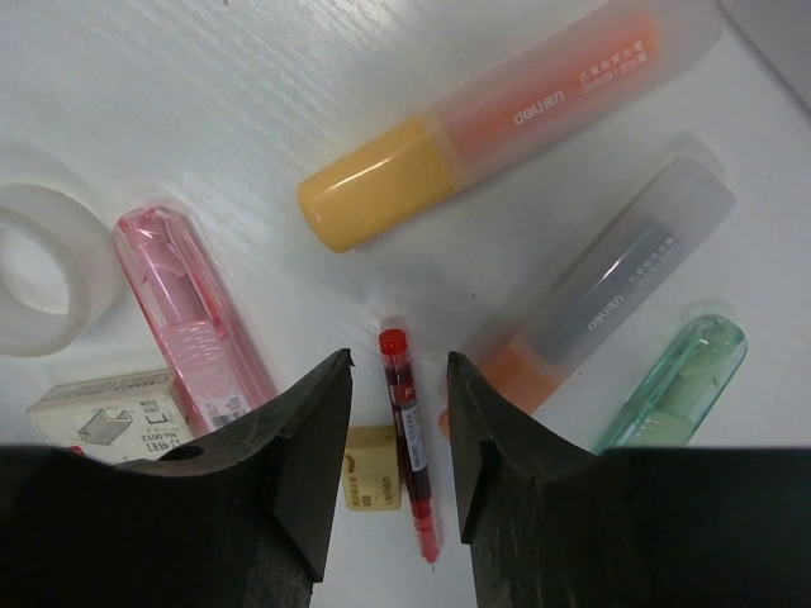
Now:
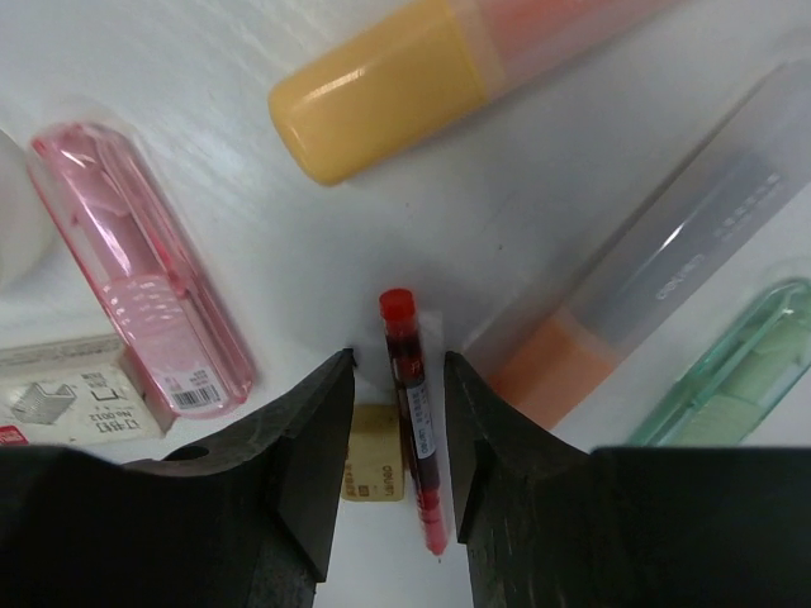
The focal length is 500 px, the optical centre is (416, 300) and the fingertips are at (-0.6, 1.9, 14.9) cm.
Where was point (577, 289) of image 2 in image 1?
[529, 322]
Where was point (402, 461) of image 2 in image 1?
[399, 474]
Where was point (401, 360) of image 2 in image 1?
[397, 386]
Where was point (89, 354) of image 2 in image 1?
[144, 385]
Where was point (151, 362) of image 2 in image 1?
[195, 391]
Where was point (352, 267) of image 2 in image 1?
[357, 313]
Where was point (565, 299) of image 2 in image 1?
[520, 329]
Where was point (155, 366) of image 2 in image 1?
[198, 394]
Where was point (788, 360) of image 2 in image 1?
[708, 381]
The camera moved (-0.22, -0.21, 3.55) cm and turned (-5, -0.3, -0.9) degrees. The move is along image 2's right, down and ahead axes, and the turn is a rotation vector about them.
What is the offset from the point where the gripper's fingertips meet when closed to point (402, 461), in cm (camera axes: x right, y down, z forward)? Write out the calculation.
Match in image 1: (399, 474)
Lens distortion: small
Without the rotation = (399, 474) rotated by (5, 0.3, 0.9) degrees = (400, 426)
Parallax in y = 426 − 461 = -35 px
Pixels from centre = 426 − 300 = 126 px
Depth = (focal length × move down − pixels from centre × move ahead) / parallax = (500 × (-0.21) − 126 × 3.55) / (-35) = (-105 − 447.3) / (-35) = -552.3 / (-35) = 15.8 cm
Right of the camera = (x − centre x) × depth / focal length = (402 − 416) × 15.8 / 500 = -0.4 cm
Down from the camera = (y − centre y) × depth / focal length = (461 − 300) × 15.8 / 500 = 5.1 cm
From the fingertips = (right, down, depth) − fingertips = (-0.4, 5.1, 15.8) − (-0.6, 1.9, 14.9) = (0.2, 3.2, 0.9) cm
Between the fingers? no
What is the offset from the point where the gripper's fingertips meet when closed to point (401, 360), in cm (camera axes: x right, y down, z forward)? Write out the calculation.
Match in image 1: (397, 386)
Lens distortion: small
Without the rotation = (397, 386) rotated by (5, 0.3, 0.9) degrees = (399, 341)
Parallax in y = 341 − 360 = -19 px
Pixels from centre = 341 − 300 = 41 px
Depth = (focal length × move down − pixels from centre × move ahead) / parallax = (500 × (-0.21) − 41 × 3.55) / (-19) = (-105 − 145.55) / (-19) = -250.55 / (-19) = 13.2 cm
Right of the camera = (x − centre x) × depth / focal length = (401 − 416) × 13.2 / 500 = -0.4 cm
Down from the camera = (y − centre y) × depth / focal length = (360 − 300) × 13.2 / 500 = 1.6 cm
From the fingertips = (right, down, depth) − fingertips = (-0.4, 1.6, 13.2) − (-0.6, 1.9, 14.9) = (0.2, -0.3, -1.7) cm
Between the fingers? maybe
